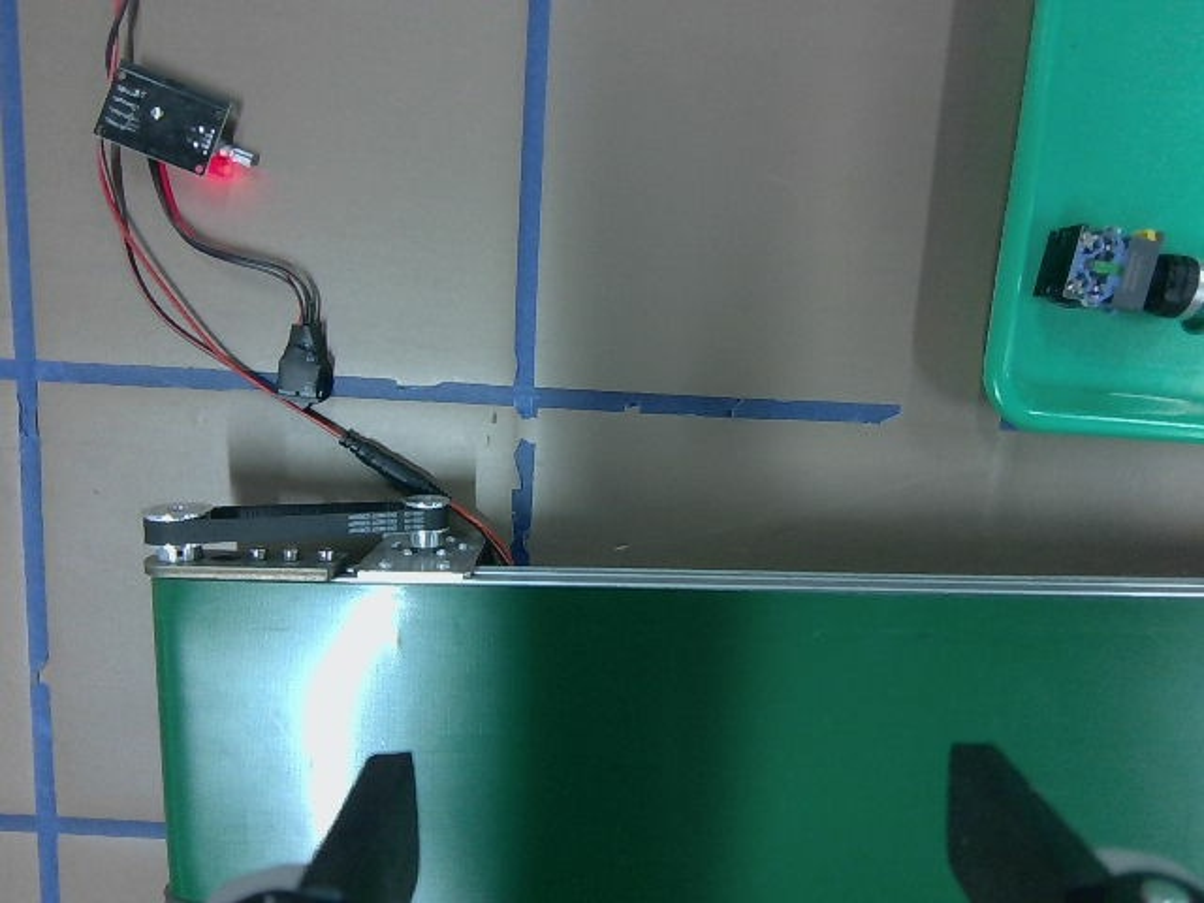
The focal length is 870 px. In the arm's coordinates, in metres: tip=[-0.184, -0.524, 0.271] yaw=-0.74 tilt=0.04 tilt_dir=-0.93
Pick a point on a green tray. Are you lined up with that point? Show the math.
Green tray: at (1110, 142)
Where the gripper would land: (614, 503)
Offset right in the picture ≈ 0.241 m
Offset up in the picture ≈ 0.169 m
Picture right, in the arm's axes = (cos(yaw), sin(yaw)) = (cos(-0.74), sin(-0.74)) = (0.738, -0.674)
Picture up, in the arm's axes = (-sin(yaw), cos(yaw)) = (0.674, 0.738)
Move = offset right × picture right + offset up × picture up = 0.241 × (0.738, -0.674) + 0.169 × (0.674, 0.738) = (0.292, -0.038) m
New position = tip + move = (-0.184, -0.524) + (0.292, -0.038) = (0.108, -0.562) m
Length of the move = √(0.292² + (-0.038)²) = 0.294 m
Lined up (within 0.02 m)? 0.294 ≥ 0.02, so no
